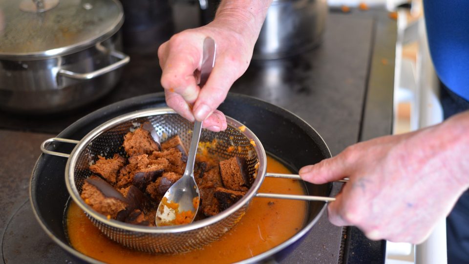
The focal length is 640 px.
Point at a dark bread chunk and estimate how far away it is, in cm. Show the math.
Pixel: (139, 167)
Opposite edges: (117, 180), (165, 159)
Span in pixels = √((165 - 117)² + (180 - 159)²) = 52 px
True span ≈ 5.5 cm
Depth = focal length · true span / span in pixels = 640 · 5.5 / 52 = 67.7 cm
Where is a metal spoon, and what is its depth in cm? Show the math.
Pixel: (187, 181)
Opposite edges: (174, 224), (213, 40)
Span in pixels = √((213 - 174)² + (224 - 40)²) = 188 px
True span ≈ 18.8 cm
Depth = focal length · true span / span in pixels = 640 · 18.8 / 188 = 64.0 cm
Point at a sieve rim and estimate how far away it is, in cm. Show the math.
Pixel: (161, 229)
Opposite edges: (65, 173), (263, 180)
Span in pixels = √((263 - 65)² + (180 - 173)²) = 198 px
True span ≈ 18.6 cm
Depth = focal length · true span / span in pixels = 640 · 18.6 / 198 = 60.1 cm
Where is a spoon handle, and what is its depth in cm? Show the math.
Pixel: (203, 78)
Opposite edges: (187, 175), (210, 37)
Span in pixels = √((210 - 187)² + (175 - 37)²) = 140 px
True span ≈ 14.0 cm
Depth = focal length · true span / span in pixels = 640 · 14.0 / 140 = 64.0 cm
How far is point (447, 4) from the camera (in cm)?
74.6
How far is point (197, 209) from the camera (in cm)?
64.0
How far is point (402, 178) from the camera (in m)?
0.538
